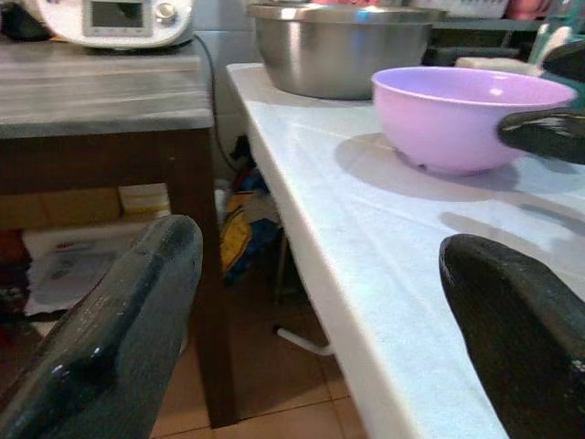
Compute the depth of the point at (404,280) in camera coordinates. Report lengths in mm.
183 mm
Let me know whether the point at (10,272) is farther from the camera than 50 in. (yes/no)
no
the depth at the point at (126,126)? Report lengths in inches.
15.7 in
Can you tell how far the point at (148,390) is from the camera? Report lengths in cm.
6.8 cm
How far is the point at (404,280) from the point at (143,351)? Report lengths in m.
0.144 m
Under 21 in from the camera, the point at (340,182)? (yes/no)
yes
